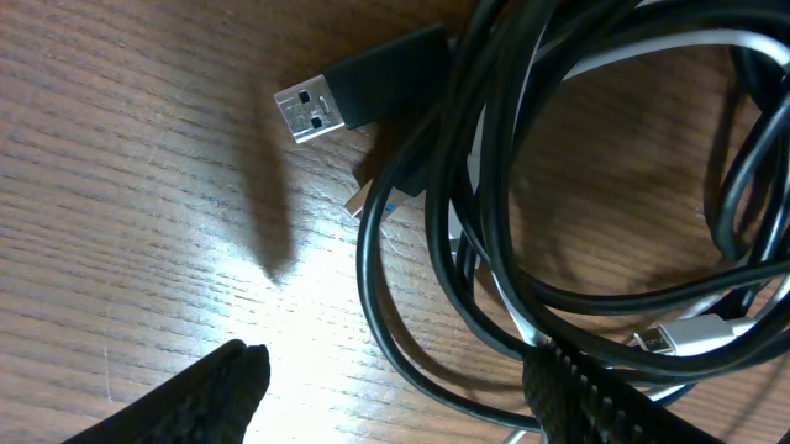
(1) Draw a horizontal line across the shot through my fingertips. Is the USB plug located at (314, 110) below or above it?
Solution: above
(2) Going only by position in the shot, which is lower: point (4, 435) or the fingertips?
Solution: point (4, 435)
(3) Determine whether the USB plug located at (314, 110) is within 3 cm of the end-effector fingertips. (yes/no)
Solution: no
